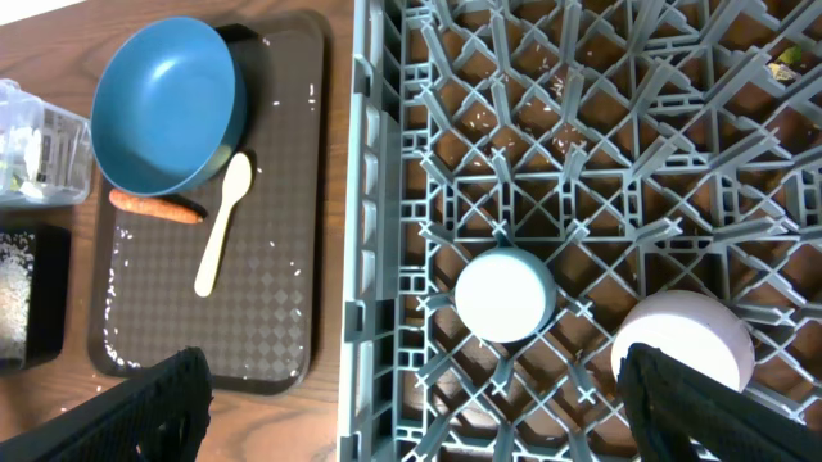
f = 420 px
- How far do I need to slide sideways to line up with the brown serving tray at (247,325)? In centimeters, please. Positive means right.
= -17.0
- How far does the hand have to reach forward to get level with the brown serving tray at (247,325)? In centimeters, please.
= 28.3
